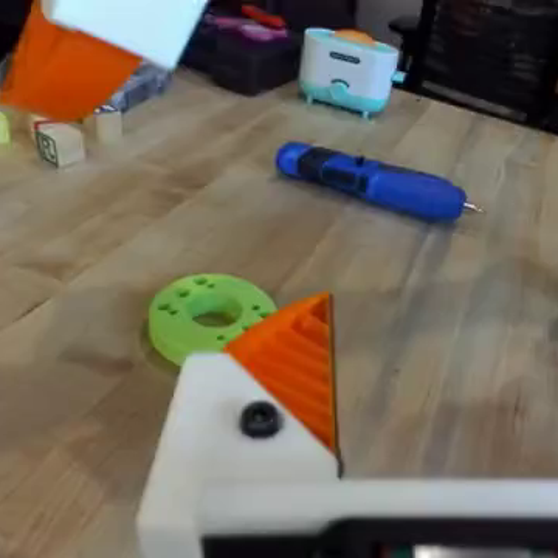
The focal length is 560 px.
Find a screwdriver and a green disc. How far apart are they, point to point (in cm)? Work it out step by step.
Screwdriver: pixel (405, 191), depth ~ 57.2 cm
Green disc: pixel (211, 304), depth ~ 41.1 cm
Gap in the image plane ~ 19.4 cm
Depth gap = 57.2 - 41.1 = 16.1 cm
Distance = sqrt(gap in the image plane**2 + depth gap**2) = sqrt(19.4**2 + 16.1**2) = 25.2 cm
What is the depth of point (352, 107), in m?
0.808
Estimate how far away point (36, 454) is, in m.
0.303
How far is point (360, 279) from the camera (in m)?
0.488
